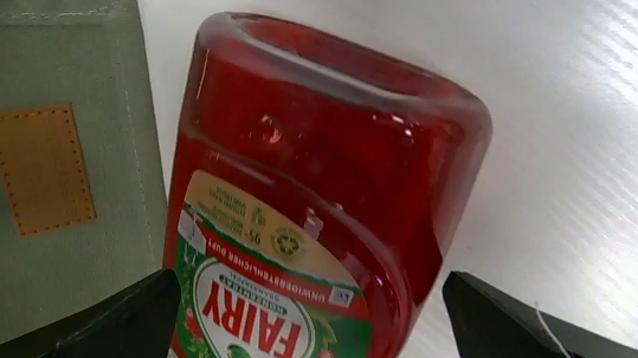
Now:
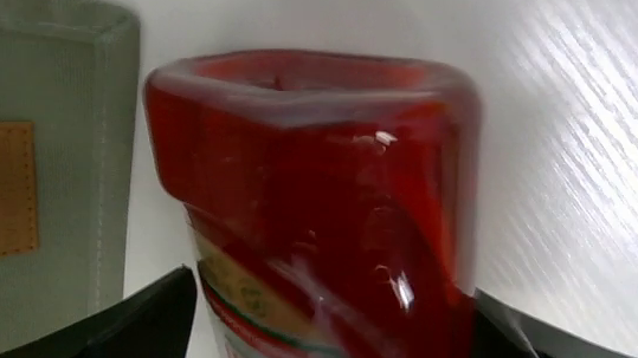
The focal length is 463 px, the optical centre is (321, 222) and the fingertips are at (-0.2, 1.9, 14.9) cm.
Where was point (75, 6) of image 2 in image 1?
out of view
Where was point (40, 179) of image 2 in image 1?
[85, 153]
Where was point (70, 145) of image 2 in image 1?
[103, 118]
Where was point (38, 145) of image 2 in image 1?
[78, 123]
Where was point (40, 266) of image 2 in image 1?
[99, 234]
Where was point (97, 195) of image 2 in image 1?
[134, 161]
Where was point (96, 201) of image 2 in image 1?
[134, 166]
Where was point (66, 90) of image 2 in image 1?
[90, 68]
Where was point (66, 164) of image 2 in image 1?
[103, 136]
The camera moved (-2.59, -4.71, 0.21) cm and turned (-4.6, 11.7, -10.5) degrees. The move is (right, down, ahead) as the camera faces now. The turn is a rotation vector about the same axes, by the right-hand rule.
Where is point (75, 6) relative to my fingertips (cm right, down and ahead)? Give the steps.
In image 1: out of view, so can't triangulate
Estimated depth ~ 13.5 cm
Right of the camera ~ -7.3 cm
Down from the camera ~ -6.4 cm
Offset = (right, down, depth) - fingertips = (-7.3, -6.4, 13.5) - (-0.2, 1.9, 14.9) = (-7.1, -8.3, -1.4) cm
Would closing now pinch that exact spot? no
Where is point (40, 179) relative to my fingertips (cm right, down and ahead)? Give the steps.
In image 1: (85, 153)
Lens distortion: small
Corrected for the turn = (85, 153) rotated by (4.6, -11.7, 10.5) degrees = (-32, 43)
Shift in y = 43 - 179 = -136 px
Pixels from centre = 43 - 222 = -179 px
Depth = (focal length * move down - pixels from centre * move ahead) / shift = (463 * (-4.71) - (-179) * 0.21) / (-136) = (-2180.73 - (-37.59)) / (-136) = -2143.14 / (-136) = 15.8 cm
Right of the camera = (x - centre x) * depth / focal length = (40 - 321) * 15.8 / 463 = -9.6 cm
Down from the camera = (y - centre y) * depth / focal length = (179 - 222) * 15.8 / 463 = -1.5 cm
Offset = (right, down, depth) - fingertips = (-9.6, -1.5, 15.8) - (-0.2, 1.9, 14.9) = (-9.4, -3.4, 0.9) cm
Would closing now pinch that exact spot? no
